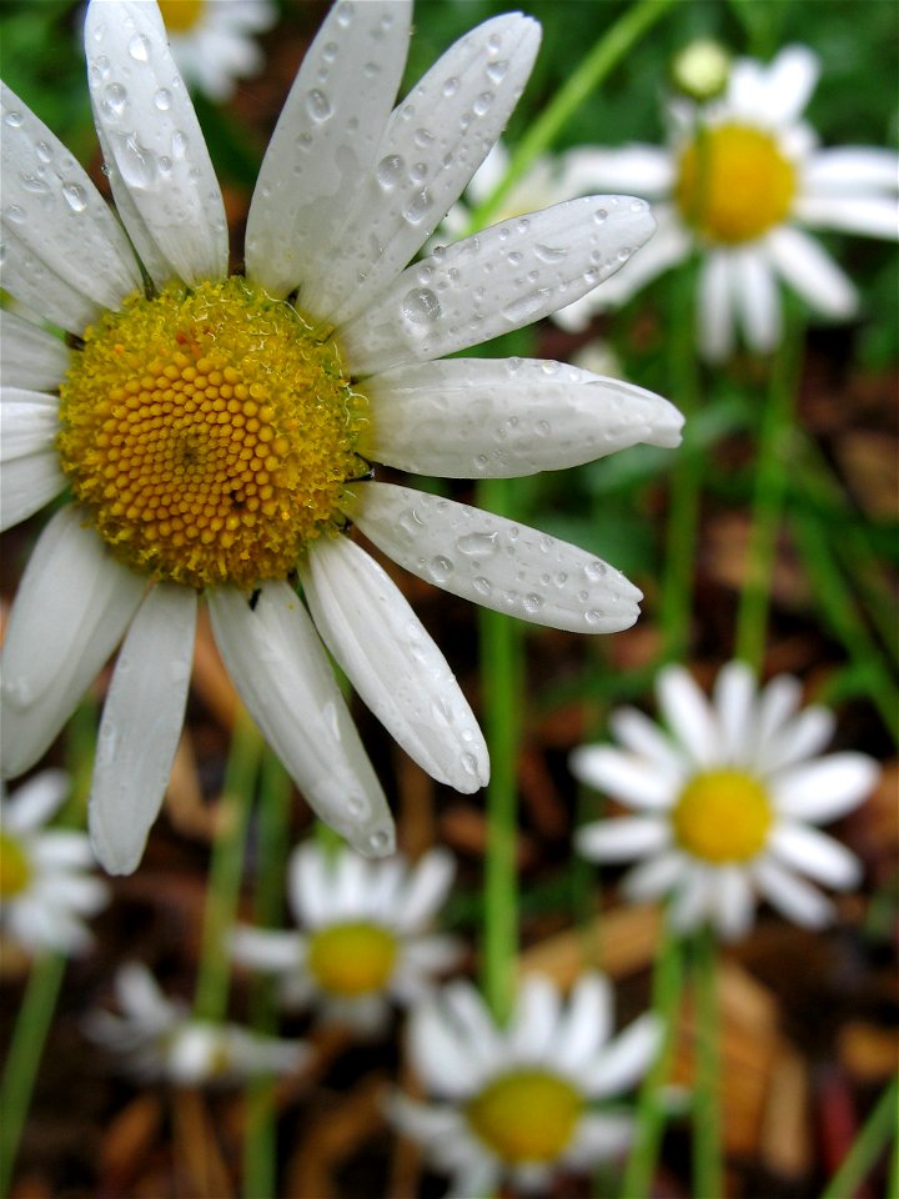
Distance, the thin green stem at (226, 869) to the green stem at (501, 783)? Looks like 3.7cm.
I need to know which is nearer the camera, the green stem at (501, 783) or point (135, 25). It looks like point (135, 25) is nearer.
Please verify whether the lens is less than 10cm from point (764, 99). Reply YES or NO. NO
What's the depth to the thin green stem at (226, 869)? Around 21.2cm.
What's the depth to point (778, 71)? 20.4cm.
What's the spatial distance between point (135, 25) and point (736, 290)? About 9.6cm, straight-line.
I'd like the distance from the camera to point (736, 290). 21.0cm, roughly.
I need the actual distance from point (764, 99) to point (778, 71), not the on-screen one. About 0.3cm.
